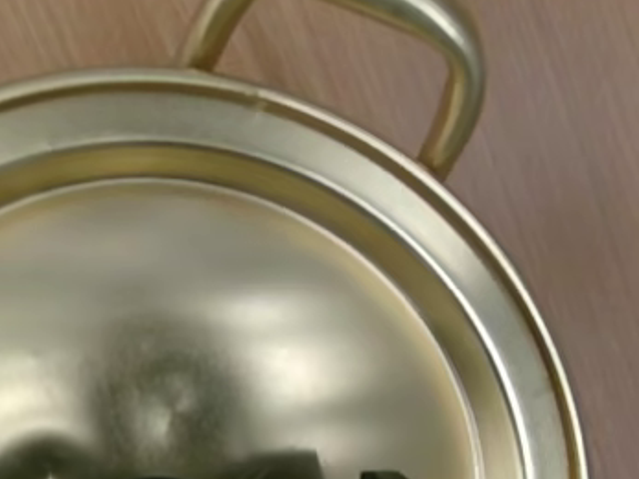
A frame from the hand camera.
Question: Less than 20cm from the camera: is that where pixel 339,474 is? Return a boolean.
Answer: True

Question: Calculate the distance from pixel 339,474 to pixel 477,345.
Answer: 3.7cm

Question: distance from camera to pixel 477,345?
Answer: 14.2cm

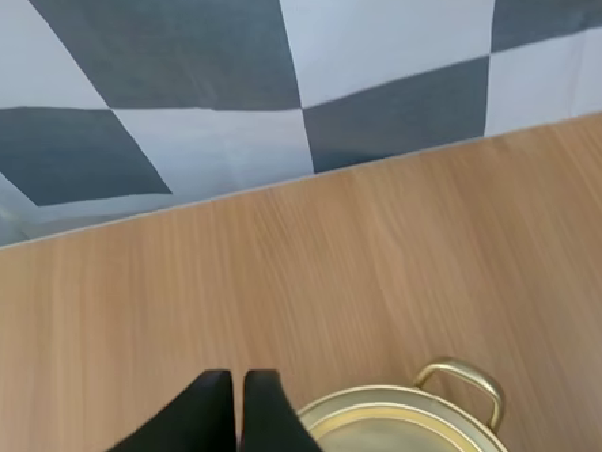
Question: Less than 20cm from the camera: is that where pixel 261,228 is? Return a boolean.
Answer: False

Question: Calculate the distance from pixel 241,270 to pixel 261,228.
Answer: 4.2cm

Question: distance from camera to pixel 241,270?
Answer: 44.8cm

